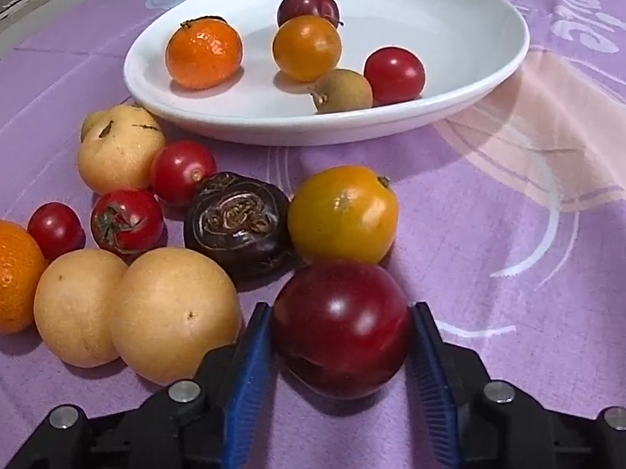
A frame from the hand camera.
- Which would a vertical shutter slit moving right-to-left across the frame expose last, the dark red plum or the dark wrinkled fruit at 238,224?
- The dark wrinkled fruit
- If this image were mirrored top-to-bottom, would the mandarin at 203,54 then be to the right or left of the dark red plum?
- Left
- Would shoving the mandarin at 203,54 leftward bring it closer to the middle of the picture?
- No
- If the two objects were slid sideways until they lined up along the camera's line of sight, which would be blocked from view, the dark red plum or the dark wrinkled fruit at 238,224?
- The dark wrinkled fruit
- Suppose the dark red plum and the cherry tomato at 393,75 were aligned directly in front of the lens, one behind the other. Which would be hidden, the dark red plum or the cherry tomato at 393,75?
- The cherry tomato
